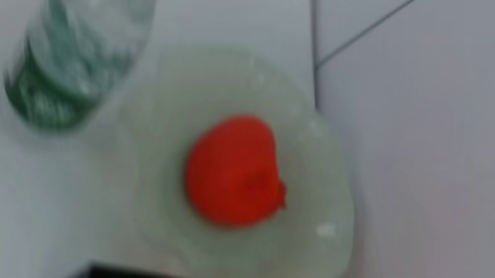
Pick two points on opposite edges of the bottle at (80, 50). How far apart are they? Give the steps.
Real size: about 6.1 cm
Endpoints: (30, 22), (125, 76)
Size in the image = sqrt((125 - 30)^2 + (76 - 22)^2) = 109 px
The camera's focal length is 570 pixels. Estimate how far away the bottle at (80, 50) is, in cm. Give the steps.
Depth = focal length * real size / size in the image = 570 * 6.1 / 109 = 31.9 cm
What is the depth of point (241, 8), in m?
0.536
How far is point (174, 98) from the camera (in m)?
0.465
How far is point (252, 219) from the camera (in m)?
0.448
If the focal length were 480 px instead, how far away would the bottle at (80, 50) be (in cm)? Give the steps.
Depth = focal length * real size / size in the image = 480 * 6.1 / 109 = 26.9 cm
